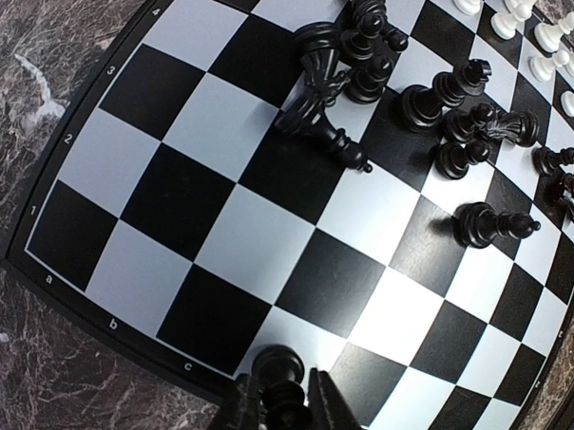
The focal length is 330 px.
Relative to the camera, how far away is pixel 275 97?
0.378ft

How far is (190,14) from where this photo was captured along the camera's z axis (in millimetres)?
112

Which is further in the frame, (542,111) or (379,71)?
(542,111)

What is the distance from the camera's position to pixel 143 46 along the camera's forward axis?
109mm

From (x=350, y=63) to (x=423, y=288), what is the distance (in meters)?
0.094

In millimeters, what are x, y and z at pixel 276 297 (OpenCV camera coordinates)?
(-4, 29, 112)

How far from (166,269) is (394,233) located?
0.084 meters

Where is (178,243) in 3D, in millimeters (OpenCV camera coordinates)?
(-38, 10, 108)

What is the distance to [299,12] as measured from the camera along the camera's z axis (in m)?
0.118

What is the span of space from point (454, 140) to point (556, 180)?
0.080 meters

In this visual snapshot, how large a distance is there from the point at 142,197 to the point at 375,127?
9.1 cm

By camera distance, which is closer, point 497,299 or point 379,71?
point 379,71

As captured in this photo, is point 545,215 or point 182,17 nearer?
point 182,17

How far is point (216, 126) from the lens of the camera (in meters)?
0.112

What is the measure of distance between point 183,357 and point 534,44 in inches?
9.64

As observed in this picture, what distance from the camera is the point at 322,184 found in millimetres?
116

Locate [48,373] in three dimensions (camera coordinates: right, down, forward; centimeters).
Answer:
(-11.2, 7.6, 11.3)

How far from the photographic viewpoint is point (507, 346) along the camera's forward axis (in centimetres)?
12.7

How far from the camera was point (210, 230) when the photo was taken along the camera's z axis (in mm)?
110

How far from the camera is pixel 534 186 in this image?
13.2cm
